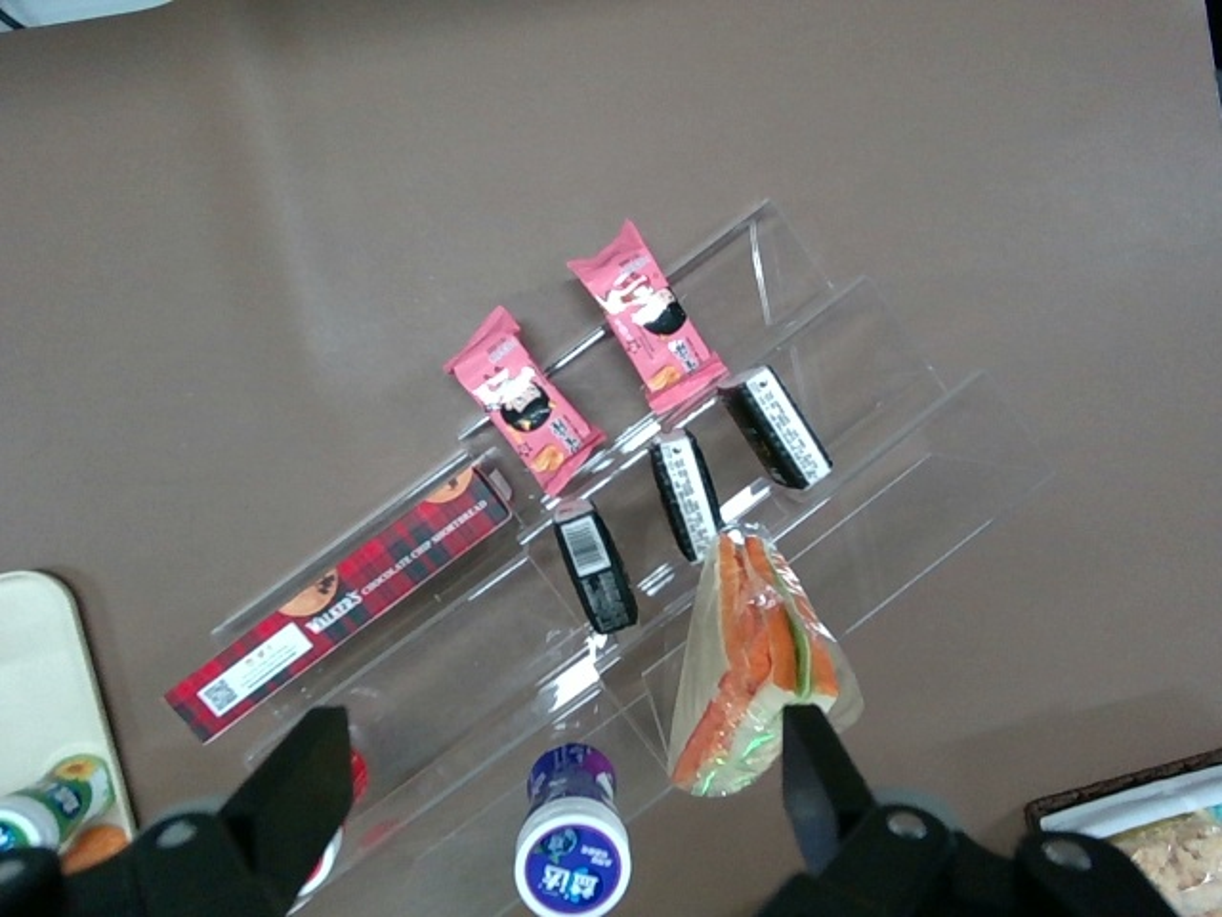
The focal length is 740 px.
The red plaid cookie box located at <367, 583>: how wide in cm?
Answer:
4.2 cm
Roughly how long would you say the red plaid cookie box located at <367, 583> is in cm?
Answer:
23.8 cm
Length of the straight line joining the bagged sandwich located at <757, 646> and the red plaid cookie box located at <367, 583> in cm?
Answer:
24.4 cm
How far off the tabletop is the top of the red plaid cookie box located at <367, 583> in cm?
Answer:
11.3 cm
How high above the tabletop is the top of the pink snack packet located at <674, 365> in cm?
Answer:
6.8 cm
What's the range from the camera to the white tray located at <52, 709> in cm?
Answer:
54.7 cm
